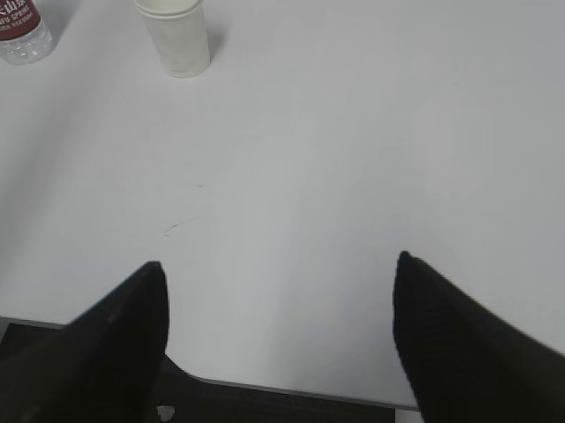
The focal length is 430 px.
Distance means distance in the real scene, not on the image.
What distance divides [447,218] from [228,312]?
20.1 cm

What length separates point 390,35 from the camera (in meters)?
0.519

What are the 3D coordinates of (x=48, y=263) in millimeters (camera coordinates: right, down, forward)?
(-197, 57, 366)

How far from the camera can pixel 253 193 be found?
15.67 inches

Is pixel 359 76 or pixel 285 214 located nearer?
pixel 285 214

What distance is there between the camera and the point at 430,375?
98 mm

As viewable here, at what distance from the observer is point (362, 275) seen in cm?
34.8

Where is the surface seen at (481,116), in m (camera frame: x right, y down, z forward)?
(0.199, -0.080, 0.440)

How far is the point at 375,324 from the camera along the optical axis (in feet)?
1.069

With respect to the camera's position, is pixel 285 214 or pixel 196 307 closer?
pixel 196 307

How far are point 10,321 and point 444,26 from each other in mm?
538

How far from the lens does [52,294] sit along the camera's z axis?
1.148 ft

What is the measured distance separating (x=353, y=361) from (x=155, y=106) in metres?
0.325

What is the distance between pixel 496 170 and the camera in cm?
40.1

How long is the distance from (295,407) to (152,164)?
0.832 feet

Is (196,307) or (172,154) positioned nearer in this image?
(196,307)

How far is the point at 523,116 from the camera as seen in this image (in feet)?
1.433
